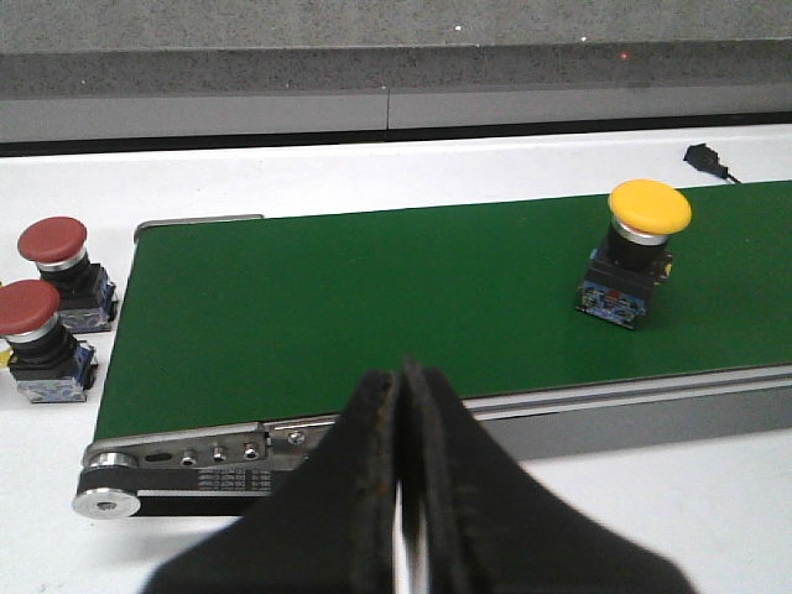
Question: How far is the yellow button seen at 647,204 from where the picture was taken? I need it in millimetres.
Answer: 289

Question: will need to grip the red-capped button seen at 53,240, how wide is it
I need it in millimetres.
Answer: 37

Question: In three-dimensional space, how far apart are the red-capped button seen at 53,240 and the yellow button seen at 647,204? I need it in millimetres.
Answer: 329

